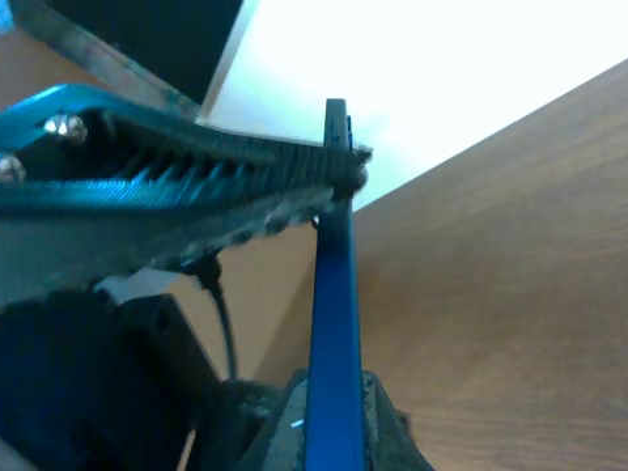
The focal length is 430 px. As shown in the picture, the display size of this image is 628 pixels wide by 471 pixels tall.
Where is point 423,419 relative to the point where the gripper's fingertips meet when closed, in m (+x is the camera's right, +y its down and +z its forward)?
(0.095, 0.136, 0.293)

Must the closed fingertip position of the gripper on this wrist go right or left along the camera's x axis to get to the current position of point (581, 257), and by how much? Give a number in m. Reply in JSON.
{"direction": "right", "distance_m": 0.215}

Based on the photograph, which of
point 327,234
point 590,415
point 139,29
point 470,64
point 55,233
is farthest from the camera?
point 139,29

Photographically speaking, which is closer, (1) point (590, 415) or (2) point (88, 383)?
(2) point (88, 383)

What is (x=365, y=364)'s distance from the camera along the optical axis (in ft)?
1.733

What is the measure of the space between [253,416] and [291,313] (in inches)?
29.11

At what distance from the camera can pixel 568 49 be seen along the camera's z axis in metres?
0.441

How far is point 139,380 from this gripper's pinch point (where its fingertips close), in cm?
8.6

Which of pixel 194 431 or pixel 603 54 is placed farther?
pixel 603 54

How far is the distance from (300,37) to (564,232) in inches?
17.36

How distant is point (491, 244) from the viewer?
449 millimetres

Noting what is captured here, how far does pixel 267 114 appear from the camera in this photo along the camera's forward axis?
0.784m

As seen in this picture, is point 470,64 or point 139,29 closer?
point 470,64

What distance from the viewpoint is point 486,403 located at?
33.6cm

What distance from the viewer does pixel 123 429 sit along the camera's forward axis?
13.7 centimetres

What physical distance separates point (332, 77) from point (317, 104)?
0.226 feet

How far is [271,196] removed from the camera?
78 mm

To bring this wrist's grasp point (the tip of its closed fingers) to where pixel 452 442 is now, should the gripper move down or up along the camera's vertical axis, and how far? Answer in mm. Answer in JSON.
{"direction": "down", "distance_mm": 137}

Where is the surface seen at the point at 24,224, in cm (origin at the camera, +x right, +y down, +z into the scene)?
(-4.4, -0.2, 6.7)

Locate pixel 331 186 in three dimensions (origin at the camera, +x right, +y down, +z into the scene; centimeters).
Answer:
(0.4, -1.0, 8.3)

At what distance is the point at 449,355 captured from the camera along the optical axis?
1.332 feet

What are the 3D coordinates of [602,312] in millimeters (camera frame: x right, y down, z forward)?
(208, 55, 290)

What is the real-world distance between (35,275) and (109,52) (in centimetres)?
107.5

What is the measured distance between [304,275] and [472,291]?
1.931 feet

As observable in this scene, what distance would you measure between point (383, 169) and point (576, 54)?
0.363 m

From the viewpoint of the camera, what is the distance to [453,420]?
355 mm

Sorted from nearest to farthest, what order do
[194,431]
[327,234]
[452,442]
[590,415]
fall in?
[327,234], [194,431], [590,415], [452,442]
